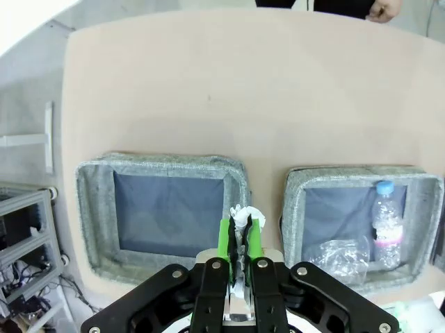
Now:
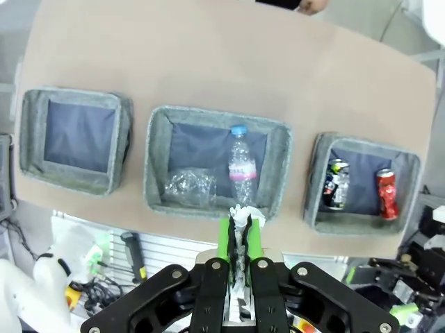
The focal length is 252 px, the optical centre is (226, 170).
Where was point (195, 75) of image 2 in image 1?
[323, 122]
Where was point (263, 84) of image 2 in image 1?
[398, 125]
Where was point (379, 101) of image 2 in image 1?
out of view
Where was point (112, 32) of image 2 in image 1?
[193, 70]
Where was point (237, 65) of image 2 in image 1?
[369, 104]
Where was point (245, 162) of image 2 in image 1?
[395, 225]
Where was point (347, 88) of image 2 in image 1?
out of view
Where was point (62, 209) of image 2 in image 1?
hidden
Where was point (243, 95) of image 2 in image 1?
[380, 141]
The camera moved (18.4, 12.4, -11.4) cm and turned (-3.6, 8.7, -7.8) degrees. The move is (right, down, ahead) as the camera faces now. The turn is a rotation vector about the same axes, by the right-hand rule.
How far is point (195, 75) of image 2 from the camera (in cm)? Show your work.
Same point in image 1: (323, 122)
Lens distortion: too large to triangulate
Estimated depth ~ 53.1 cm
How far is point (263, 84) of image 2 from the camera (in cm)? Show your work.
Same point in image 1: (398, 125)
Lens distortion: too large to triangulate
Estimated depth ~ 54.0 cm
